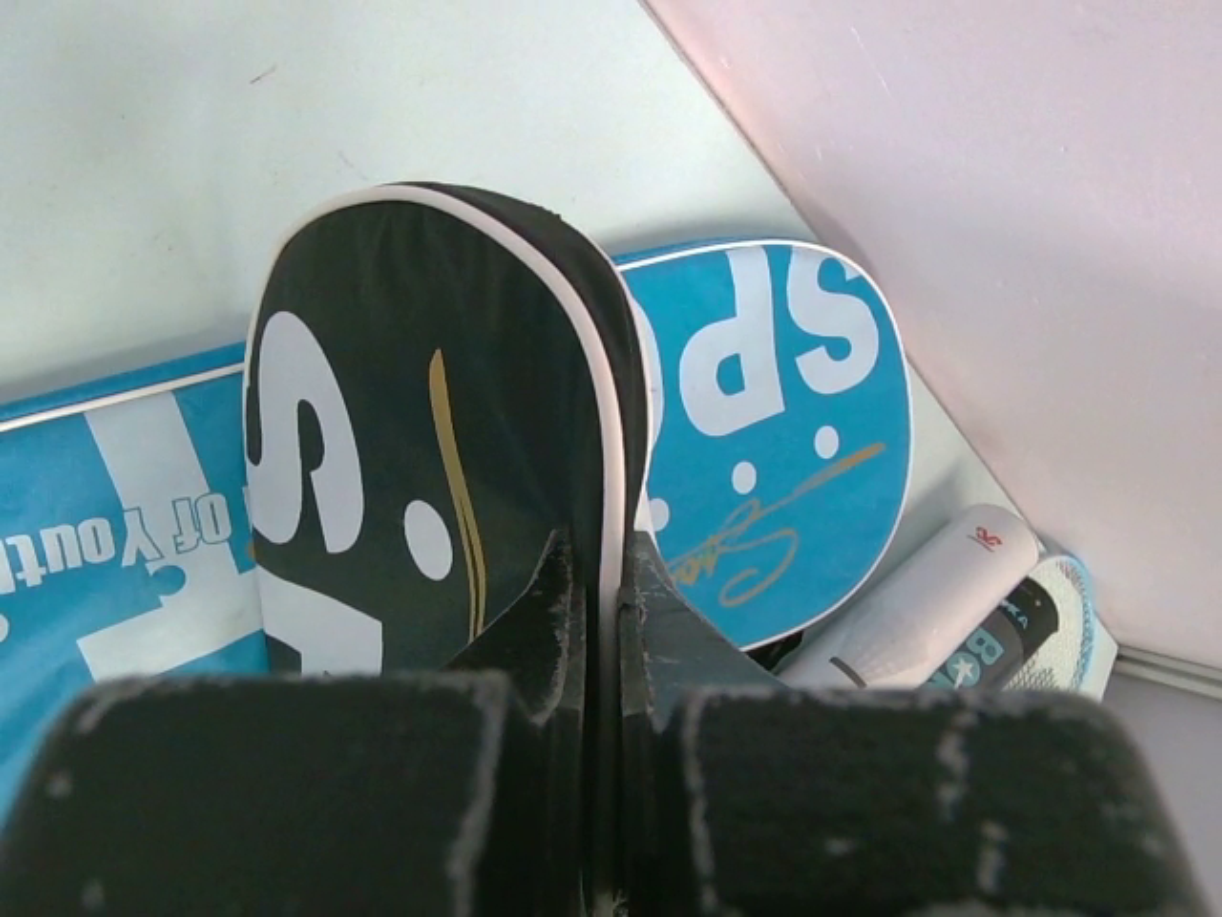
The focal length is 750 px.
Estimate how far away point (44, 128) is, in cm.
24.8
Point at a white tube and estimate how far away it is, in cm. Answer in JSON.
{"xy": [888, 640], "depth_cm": 47.3}
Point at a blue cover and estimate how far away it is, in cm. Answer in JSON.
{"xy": [125, 530], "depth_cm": 26.1}
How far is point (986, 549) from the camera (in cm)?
53.1
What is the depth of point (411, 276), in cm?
18.2
